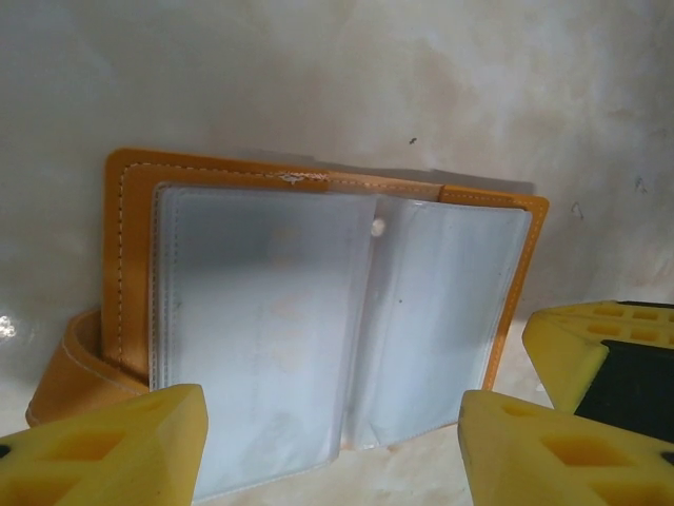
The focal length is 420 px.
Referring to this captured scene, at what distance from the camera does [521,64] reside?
0.15m

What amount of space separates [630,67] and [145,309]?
0.710 ft

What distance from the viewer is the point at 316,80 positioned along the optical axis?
115 mm

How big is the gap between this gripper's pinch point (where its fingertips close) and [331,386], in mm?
44

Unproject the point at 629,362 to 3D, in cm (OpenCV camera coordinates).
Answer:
(9.8, 3.4, 13.4)

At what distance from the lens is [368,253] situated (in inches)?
5.10

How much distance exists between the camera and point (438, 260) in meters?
0.14

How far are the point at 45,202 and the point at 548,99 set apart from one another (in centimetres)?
17.2

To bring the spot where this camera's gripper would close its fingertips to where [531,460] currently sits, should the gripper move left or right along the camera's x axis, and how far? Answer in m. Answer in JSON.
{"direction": "right", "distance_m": 0.030}

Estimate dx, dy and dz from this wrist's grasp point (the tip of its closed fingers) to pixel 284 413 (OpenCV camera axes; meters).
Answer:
(-0.015, 0.016, 0.037)

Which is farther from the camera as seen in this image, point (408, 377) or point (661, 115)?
point (661, 115)

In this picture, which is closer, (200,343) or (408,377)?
(200,343)

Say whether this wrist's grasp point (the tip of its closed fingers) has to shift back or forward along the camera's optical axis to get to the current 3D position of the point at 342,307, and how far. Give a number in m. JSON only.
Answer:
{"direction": "forward", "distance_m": 0.037}

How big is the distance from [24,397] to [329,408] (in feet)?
0.28

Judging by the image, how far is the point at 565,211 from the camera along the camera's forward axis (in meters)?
0.19

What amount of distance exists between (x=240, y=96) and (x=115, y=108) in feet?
0.10

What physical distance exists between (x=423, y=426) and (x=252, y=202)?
0.384 feet

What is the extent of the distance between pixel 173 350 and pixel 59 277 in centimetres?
3.2

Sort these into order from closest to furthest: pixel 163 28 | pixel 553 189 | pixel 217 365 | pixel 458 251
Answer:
pixel 163 28
pixel 217 365
pixel 458 251
pixel 553 189

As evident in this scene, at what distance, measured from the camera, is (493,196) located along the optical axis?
15.7cm

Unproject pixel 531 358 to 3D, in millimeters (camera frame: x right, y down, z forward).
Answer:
(84, 43, 172)

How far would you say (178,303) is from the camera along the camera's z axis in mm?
105

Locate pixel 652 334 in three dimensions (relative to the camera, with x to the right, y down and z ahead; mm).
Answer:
(114, 28, 145)

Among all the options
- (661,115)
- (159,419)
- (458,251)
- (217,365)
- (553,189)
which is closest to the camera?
(159,419)

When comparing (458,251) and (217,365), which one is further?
(458,251)

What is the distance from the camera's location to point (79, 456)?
7.1 centimetres

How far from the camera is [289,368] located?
0.13 meters
